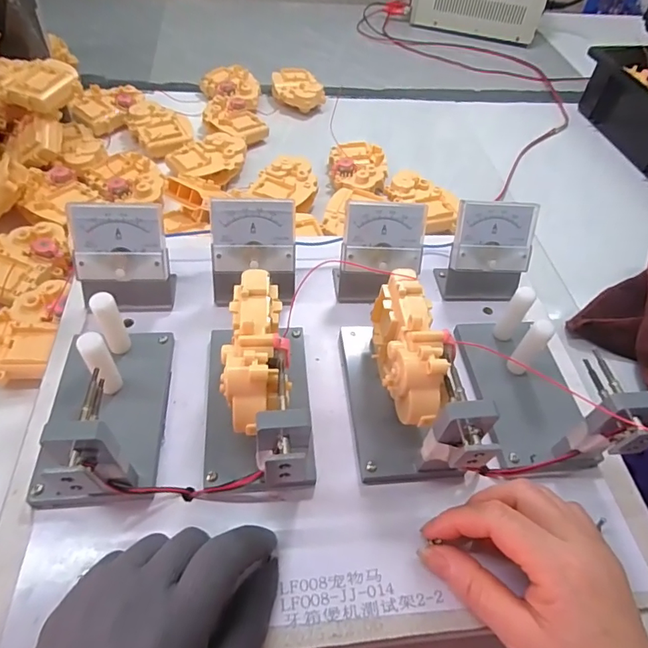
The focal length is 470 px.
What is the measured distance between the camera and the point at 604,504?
303 mm

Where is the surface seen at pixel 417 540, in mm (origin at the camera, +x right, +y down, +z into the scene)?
(56, 130, 279)

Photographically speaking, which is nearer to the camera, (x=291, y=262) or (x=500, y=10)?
(x=291, y=262)

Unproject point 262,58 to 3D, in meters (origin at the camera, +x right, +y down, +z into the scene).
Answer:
(-0.105, -0.456, 0.798)

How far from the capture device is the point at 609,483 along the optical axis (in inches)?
12.31

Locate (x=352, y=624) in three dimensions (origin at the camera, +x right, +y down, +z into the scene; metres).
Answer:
(0.015, 0.161, 0.250)

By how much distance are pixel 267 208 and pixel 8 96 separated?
0.36 m

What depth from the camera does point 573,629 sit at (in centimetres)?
21.8

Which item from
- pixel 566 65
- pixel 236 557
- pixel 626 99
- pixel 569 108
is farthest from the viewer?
pixel 566 65

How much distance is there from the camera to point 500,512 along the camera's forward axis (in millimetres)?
250

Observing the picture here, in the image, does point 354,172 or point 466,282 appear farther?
point 354,172

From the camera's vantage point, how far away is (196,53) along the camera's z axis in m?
0.79

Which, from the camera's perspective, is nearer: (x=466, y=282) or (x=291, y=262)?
(x=291, y=262)

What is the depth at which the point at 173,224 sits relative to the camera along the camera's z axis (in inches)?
18.88

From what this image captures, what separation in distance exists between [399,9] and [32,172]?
831 mm

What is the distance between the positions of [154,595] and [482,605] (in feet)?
0.54

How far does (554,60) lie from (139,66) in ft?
2.56

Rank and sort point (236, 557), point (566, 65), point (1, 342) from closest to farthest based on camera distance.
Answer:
point (236, 557), point (1, 342), point (566, 65)

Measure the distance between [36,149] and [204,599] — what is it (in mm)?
497

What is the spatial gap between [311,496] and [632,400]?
192mm

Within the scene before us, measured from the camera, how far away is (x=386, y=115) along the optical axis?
729 millimetres

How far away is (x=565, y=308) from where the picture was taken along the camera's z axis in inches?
19.86

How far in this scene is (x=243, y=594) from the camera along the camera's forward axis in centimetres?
23.9
